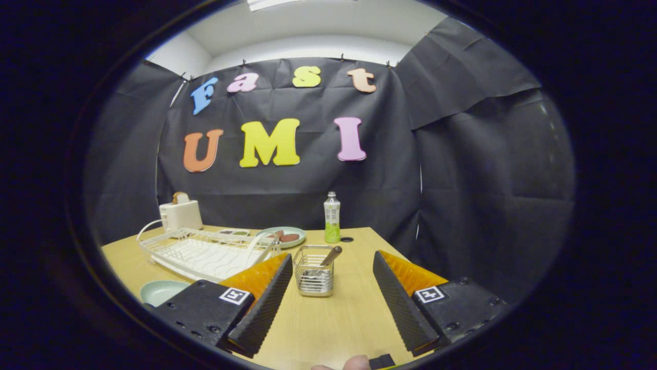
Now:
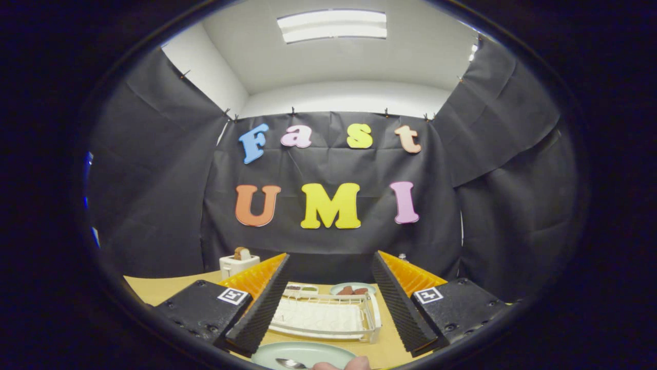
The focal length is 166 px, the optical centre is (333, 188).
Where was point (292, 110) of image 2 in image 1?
[243, 62]
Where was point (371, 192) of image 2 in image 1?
[313, 127]
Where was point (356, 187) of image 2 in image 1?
[296, 122]
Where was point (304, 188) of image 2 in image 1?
[243, 127]
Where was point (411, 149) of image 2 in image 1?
[364, 88]
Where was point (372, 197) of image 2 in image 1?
[314, 132]
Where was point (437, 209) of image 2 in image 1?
[391, 151]
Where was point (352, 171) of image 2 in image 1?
[295, 108]
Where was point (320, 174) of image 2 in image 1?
[260, 113]
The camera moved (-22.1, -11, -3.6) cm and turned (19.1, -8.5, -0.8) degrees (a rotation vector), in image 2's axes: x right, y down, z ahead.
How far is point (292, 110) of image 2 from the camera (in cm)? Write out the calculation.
In image 1: (243, 62)
Lens distortion: too large to triangulate
Estimated depth ≈ 126.5 cm
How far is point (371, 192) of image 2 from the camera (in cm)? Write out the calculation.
In image 1: (313, 127)
Lens distortion: too large to triangulate
Estimated depth ≈ 104.4 cm
